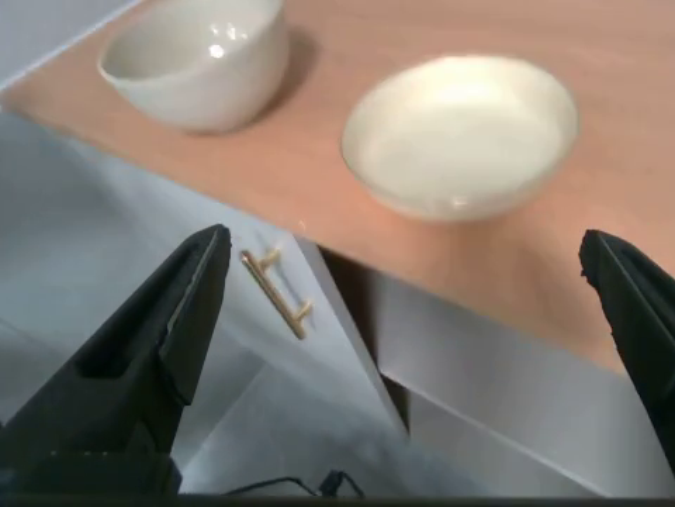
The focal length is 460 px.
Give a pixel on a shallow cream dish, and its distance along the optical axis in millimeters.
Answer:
[461, 134], 316 millimeters

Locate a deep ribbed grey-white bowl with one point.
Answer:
(191,57)

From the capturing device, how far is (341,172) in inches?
13.18

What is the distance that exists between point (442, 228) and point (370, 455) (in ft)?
2.631

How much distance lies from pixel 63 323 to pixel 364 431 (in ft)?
1.991

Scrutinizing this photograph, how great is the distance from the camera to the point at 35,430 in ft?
0.242

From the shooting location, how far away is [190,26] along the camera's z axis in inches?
15.99

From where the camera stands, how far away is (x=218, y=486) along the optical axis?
1.035 metres

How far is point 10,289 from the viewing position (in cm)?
65.2

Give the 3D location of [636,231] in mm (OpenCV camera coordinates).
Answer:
(166, -12, 242)

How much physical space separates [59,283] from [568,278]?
701 millimetres

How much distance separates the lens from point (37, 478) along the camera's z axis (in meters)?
0.067

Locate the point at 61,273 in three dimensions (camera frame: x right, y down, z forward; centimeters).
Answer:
(-39.7, 2.9, 69.7)

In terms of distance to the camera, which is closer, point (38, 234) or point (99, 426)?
point (99, 426)

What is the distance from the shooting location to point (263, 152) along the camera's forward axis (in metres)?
0.371

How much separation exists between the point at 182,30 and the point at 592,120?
34.0 cm

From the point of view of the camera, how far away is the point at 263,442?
1048 millimetres

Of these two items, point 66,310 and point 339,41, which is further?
point 66,310
